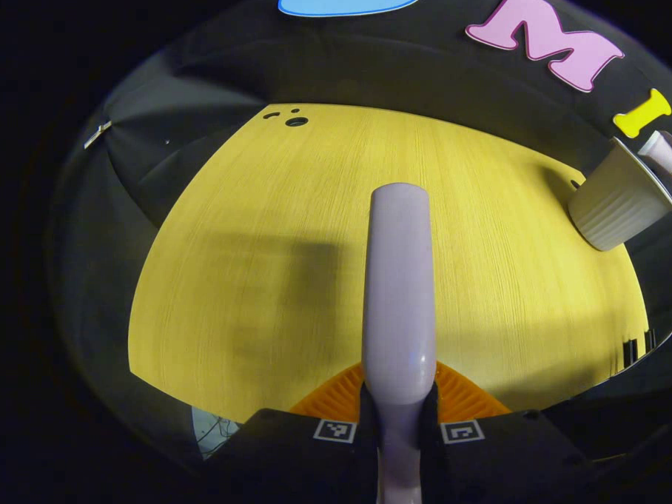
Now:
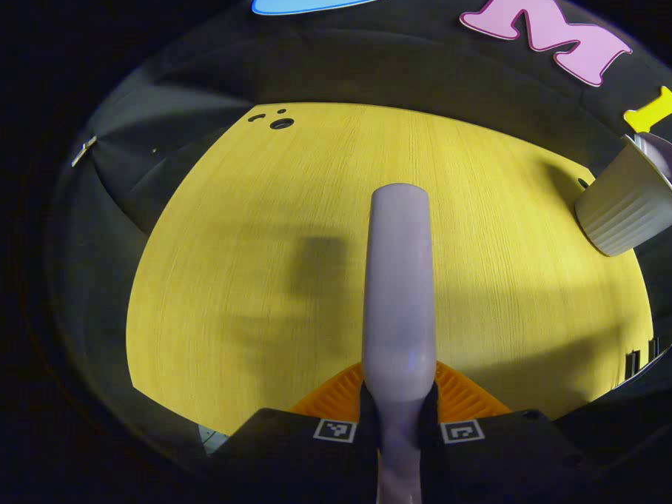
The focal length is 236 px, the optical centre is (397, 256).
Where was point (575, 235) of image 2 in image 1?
[569, 232]
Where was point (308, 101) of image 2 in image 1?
[320, 103]
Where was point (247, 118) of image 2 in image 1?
[262, 116]
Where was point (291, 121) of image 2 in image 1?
[305, 120]
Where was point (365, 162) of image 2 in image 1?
[375, 161]
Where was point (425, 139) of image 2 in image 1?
[429, 142]
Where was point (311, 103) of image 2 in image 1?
[323, 104]
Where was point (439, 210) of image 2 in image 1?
[444, 205]
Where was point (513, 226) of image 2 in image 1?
[511, 222]
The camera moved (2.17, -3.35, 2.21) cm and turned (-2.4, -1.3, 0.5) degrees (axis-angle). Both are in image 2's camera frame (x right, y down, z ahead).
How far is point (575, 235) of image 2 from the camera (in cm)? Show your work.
Same point in image 1: (569, 232)
Lens distortion: too large to triangulate
Estimated depth ≈ 40.2 cm
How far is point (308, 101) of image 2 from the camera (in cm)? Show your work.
Same point in image 1: (320, 103)
Lens distortion: too large to triangulate
Estimated depth ≈ 44.9 cm
